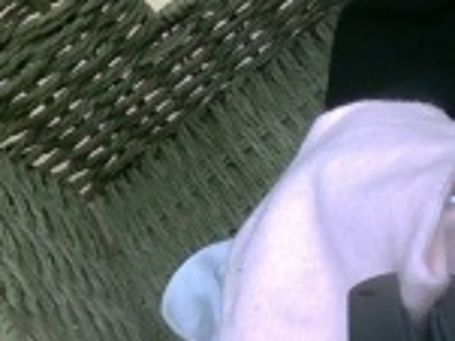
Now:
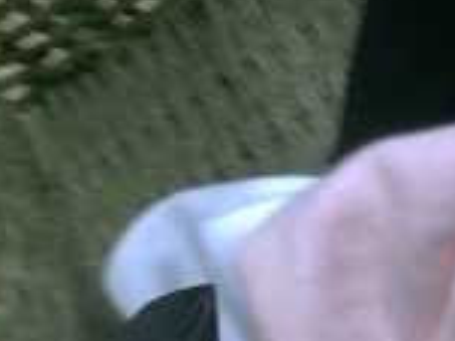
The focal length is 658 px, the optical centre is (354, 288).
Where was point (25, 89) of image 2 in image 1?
[91, 185]
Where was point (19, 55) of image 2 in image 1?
[88, 163]
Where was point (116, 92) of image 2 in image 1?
[155, 180]
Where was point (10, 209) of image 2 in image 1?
[92, 269]
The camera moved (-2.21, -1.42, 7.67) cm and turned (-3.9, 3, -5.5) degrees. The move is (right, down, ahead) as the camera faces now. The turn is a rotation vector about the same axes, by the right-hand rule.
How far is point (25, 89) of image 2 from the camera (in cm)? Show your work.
Match in image 1: (91, 185)
Lens distortion: small
Without the rotation = (91, 185) rotated by (3.9, -3, 5.5) degrees = (60, 108)
Parallax in x = 60 - 25 = 35 px
Pixels from centre = 60 - 354 = -294 px
Depth = (focal length * move right - pixels from centre * move ahead) / parallax = (658 * (-2.21) - (-294) * 7.67) / 35 = (-1454.18 - (-2254.98)) / 35 = 800.8 / 35 = 22.9 cm
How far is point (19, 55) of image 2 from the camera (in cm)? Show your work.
Match in image 1: (88, 163)
Lens distortion: small
Without the rotation = (88, 163) rotated by (3.9, -3, 5.5) degrees = (58, 85)
Parallax in x = 58 - 19 = 39 px
Pixels from centre = 58 - 354 = -296 px
Depth = (focal length * move right - pixels from centre * move ahead) / parallax = (658 * (-2.21) - (-296) * 7.67) / 39 = (-1454.18 - (-2270.32)) / 39 = 816.14 / 39 = 20.9 cm
